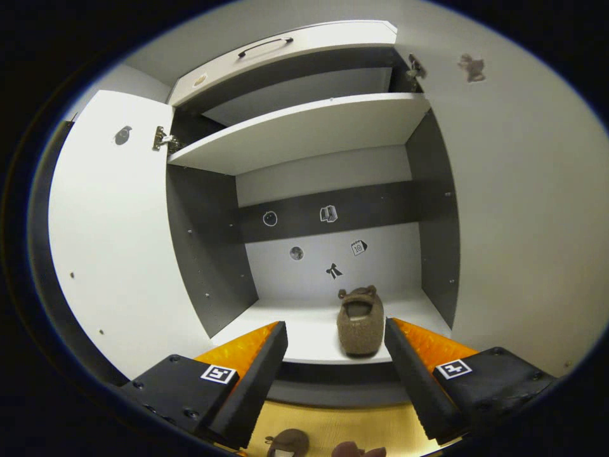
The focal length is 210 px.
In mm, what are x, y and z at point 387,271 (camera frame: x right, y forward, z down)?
(226, 510, 135)

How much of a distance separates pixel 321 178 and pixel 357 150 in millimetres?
134

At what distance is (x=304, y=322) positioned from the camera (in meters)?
0.426

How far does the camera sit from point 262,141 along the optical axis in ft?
1.171

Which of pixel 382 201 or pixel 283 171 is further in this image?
pixel 283 171

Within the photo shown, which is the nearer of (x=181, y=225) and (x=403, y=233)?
(x=181, y=225)

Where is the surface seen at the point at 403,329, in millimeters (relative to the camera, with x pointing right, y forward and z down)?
(63, 107, 76)

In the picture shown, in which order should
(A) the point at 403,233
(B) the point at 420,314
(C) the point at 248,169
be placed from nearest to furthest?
1. (B) the point at 420,314
2. (A) the point at 403,233
3. (C) the point at 248,169

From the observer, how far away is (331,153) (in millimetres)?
526

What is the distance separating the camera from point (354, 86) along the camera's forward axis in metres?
0.366

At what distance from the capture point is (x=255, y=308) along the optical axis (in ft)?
1.772

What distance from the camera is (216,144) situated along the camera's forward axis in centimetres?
31.7

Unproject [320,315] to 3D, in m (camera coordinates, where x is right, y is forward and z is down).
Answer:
(0.034, 0.453, 0.241)

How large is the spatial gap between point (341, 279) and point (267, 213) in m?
0.303

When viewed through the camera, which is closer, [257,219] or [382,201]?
[382,201]

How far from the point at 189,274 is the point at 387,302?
0.466m

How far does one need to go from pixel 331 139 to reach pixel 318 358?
1.581 ft

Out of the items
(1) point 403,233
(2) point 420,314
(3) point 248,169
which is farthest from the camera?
(3) point 248,169

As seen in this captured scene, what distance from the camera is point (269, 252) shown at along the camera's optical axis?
23.59 inches

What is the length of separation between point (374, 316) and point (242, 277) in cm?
40.5

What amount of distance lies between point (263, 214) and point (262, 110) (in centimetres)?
34.2

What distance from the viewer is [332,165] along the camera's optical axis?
52.9 centimetres

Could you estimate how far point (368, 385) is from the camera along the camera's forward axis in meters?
0.329
